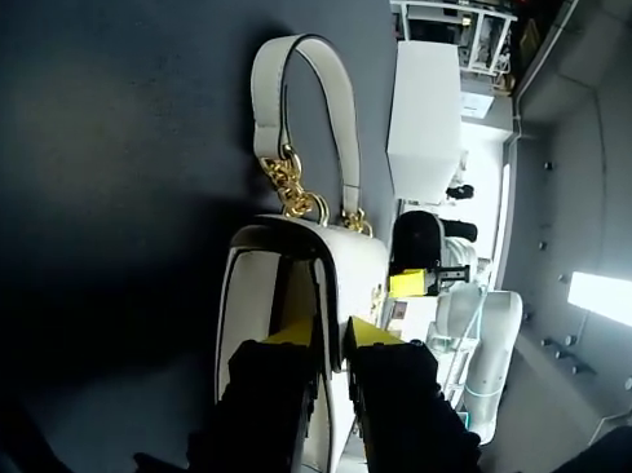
(1) Camera distance of the spot at (367, 42) (metres)? Roughly is fine. Tell me briefly.
Solution: The spot at (367, 42) sits about 0.28 metres away.
(2) The spot at (304, 384) or the spot at (176, 390), which one's closer? Tell me briefly.
Solution: Closer: the spot at (304, 384)
(3) Does the spot at (425, 106) sit beyond the 0.22 metres mark from the camera? Answer yes or no.
Solution: yes
